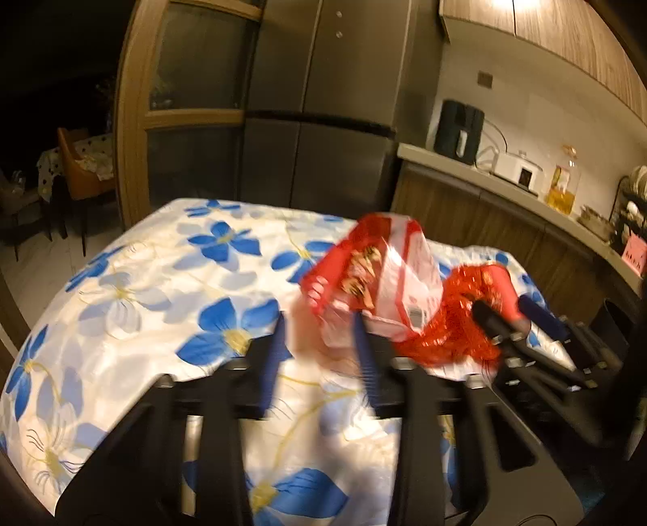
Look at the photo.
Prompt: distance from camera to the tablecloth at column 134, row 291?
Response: I'd say 8 inches.

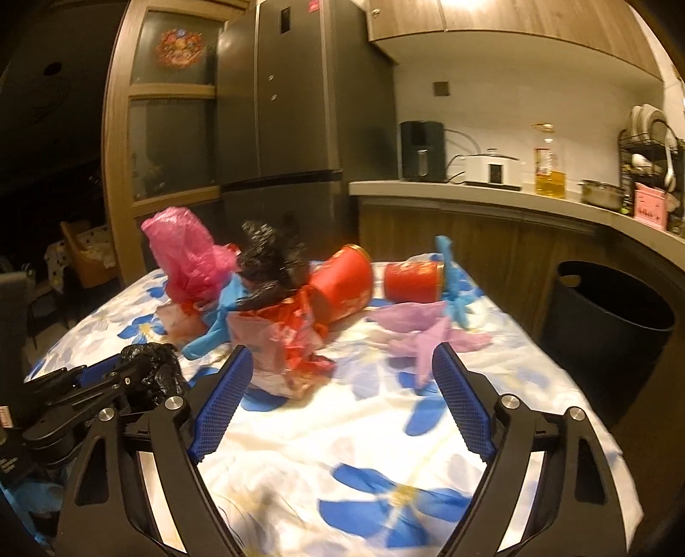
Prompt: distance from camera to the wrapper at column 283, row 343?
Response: I'd say 8 inches.

